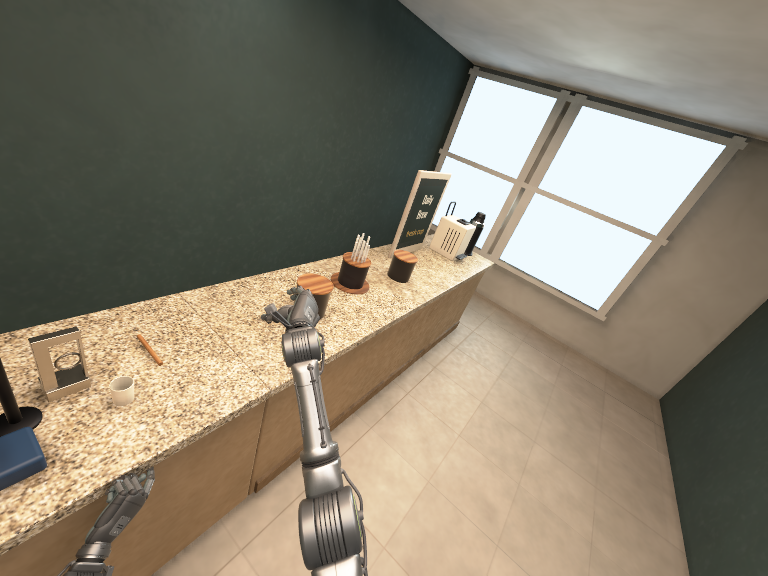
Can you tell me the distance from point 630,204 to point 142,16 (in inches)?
170.72

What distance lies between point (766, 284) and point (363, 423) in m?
4.074

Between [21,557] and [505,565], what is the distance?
6.813ft

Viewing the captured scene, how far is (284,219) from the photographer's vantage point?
3048 millimetres

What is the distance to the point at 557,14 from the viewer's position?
194.7 centimetres

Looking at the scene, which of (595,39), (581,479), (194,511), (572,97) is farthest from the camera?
(572,97)

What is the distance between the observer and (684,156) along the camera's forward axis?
3.154 meters

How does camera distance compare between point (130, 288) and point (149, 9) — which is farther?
point (130, 288)

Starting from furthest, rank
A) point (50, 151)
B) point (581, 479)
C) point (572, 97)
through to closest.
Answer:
point (572, 97) → point (581, 479) → point (50, 151)

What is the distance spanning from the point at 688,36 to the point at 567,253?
8.305 feet

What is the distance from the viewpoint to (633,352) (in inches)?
152.98

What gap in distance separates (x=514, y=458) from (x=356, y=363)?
1.542 m

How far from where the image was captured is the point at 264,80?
2.244 m

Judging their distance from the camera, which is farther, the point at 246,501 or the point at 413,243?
the point at 413,243

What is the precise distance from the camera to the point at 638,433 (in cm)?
318.0

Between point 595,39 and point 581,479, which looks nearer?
point 595,39

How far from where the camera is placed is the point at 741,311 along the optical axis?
3264 mm

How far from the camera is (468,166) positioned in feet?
14.371

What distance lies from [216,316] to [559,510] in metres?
2.518

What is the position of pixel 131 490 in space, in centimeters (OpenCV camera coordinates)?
(-65.1, 52.2, 82.9)

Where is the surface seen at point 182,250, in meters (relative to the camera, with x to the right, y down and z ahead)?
(-1.525, -0.284, 2.430)

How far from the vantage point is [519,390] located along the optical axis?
317.1 centimetres

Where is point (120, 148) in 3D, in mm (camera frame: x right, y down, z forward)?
(-1501, -795, 1830)
